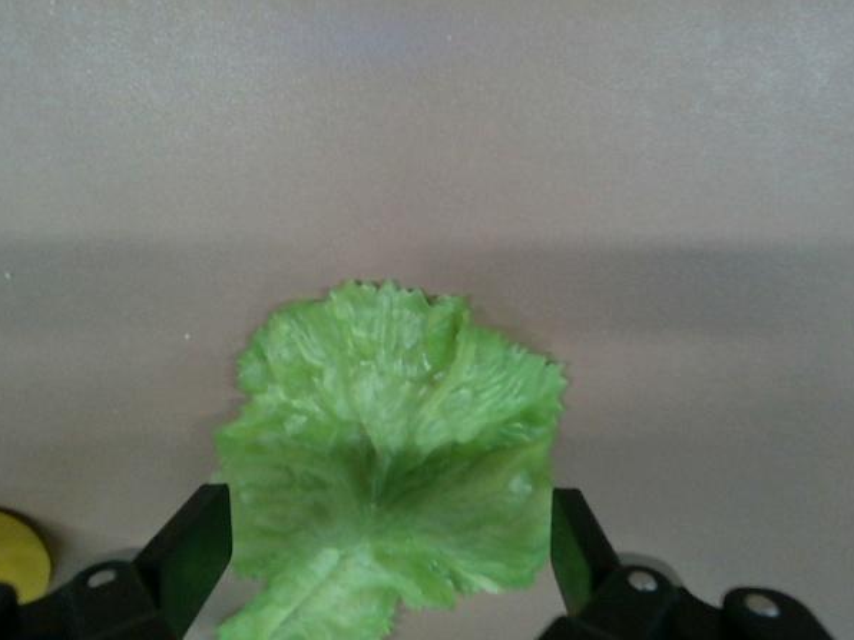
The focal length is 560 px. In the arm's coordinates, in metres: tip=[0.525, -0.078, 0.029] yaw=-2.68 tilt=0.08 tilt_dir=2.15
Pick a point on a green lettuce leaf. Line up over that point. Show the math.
Green lettuce leaf: pixel (386, 450)
Spot straight below the gripper: (398, 465)
Offset right in the picture ≈ -0.004 m
Offset up in the picture ≈ 0.006 m
Picture right, in the arm's axes = (cos(yaw), sin(yaw)) = (cos(-2.68), sin(-2.68)) = (-0.895, -0.445)
Picture up, in the arm's axes = (-sin(yaw), cos(yaw)) = (0.445, -0.895)
Move = offset right × picture right + offset up × picture up = -0.004 × (-0.895, -0.445) + 0.006 × (0.445, -0.895) = (0.006, -0.004) m
Target = tip + move = (0.525, -0.078) + (0.006, -0.004) = (0.531, -0.082) m
Distance to move = √(0.006² + (-0.004)²) = 0.007 m
Already lined up (within 0.02 m)? 0.007 < 0.02, so yes
